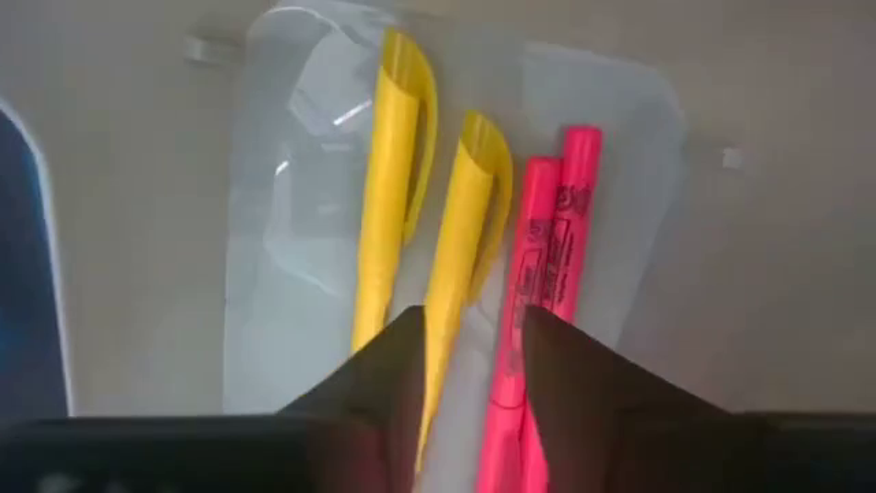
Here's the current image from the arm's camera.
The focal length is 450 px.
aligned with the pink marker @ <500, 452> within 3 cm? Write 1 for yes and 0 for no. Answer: 0
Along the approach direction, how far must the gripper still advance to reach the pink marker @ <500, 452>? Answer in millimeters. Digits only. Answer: 14
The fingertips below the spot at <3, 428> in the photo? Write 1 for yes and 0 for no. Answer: 0
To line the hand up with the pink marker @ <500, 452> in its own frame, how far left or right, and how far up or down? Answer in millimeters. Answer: right: 11; down: 55
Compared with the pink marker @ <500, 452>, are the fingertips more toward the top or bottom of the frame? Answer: top
